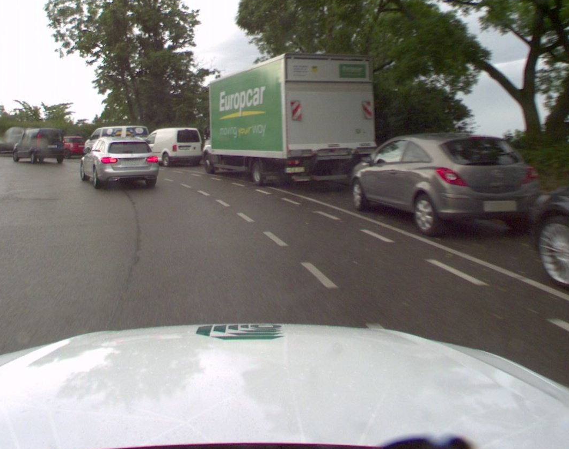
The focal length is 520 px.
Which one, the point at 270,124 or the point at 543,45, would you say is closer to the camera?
the point at 270,124

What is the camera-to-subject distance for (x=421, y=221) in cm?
814

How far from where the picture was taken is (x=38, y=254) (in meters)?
6.84

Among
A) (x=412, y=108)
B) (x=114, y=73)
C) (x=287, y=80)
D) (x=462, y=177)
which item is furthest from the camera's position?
(x=114, y=73)

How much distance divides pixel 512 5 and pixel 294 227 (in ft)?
41.3

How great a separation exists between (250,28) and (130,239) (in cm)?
1040

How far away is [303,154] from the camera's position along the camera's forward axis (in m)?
12.9

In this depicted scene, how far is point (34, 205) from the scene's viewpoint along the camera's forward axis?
37.3ft

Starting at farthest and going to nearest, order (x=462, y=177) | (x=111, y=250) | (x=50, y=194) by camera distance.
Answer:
(x=50, y=194)
(x=462, y=177)
(x=111, y=250)

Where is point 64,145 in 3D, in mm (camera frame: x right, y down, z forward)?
(-11480, -3979, 25696)

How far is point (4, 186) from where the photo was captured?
15.3 metres

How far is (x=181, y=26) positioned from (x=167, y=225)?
2560cm

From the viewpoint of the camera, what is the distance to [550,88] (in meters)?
18.8

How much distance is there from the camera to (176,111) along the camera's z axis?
1288 inches

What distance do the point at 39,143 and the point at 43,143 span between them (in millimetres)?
182

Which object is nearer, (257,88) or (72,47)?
(257,88)

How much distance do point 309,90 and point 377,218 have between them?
4559mm

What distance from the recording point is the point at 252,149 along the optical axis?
14.7 m

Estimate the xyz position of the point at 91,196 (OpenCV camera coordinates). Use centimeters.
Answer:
(-503, -71, 1310)

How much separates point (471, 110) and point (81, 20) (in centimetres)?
2905

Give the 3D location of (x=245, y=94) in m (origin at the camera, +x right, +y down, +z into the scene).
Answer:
(-1.22, -3.74, 14.84)

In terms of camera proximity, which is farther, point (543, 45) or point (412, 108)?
point (412, 108)

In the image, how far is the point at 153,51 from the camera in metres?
31.5
